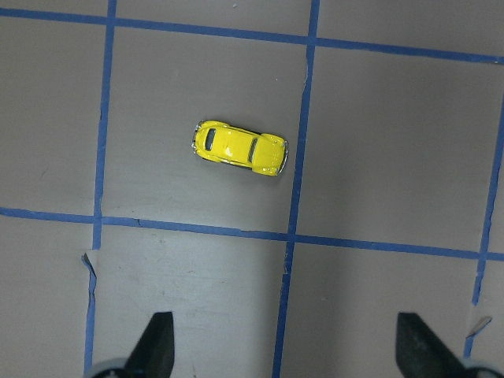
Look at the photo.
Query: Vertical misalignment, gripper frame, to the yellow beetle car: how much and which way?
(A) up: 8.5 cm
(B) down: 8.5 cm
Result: (A) up: 8.5 cm
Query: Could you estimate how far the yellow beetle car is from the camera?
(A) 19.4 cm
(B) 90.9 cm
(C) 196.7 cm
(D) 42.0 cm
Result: (D) 42.0 cm
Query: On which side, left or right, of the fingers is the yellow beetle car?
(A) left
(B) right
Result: (A) left
